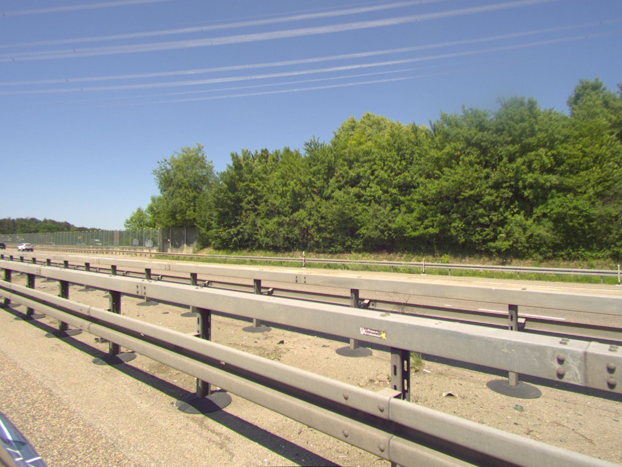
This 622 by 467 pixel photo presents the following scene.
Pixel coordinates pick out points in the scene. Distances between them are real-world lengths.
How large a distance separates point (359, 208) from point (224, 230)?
16.2 m

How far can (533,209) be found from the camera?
28698 millimetres

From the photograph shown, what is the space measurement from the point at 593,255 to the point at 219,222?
34265mm

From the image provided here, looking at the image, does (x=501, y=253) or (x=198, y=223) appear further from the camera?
(x=198, y=223)

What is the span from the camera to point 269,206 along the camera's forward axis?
132ft

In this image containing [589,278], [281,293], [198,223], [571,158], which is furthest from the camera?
[198,223]

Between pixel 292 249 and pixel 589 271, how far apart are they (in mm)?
24364

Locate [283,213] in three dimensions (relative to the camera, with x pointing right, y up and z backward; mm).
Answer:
(-2818, 1928, -38834)

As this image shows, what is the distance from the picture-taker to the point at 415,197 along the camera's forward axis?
32121 millimetres

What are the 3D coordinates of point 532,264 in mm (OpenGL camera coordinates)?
(15078, -2086, -26557)

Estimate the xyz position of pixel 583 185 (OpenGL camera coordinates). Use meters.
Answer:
(18.58, 3.21, -26.52)

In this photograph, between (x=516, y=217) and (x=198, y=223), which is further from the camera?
(x=198, y=223)

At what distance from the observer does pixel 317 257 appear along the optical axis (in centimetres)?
3617

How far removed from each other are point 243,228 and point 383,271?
17650mm

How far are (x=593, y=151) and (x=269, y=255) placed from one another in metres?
27.9

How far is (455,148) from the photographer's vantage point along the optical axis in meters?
29.8

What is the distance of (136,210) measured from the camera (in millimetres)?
61425

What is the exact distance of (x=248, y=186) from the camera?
42297mm

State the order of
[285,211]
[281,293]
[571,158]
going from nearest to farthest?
[281,293], [571,158], [285,211]

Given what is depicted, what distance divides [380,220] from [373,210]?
1439 millimetres

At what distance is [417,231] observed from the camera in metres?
30.9

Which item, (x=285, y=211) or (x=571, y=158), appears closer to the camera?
(x=571, y=158)

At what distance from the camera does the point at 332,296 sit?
1168cm
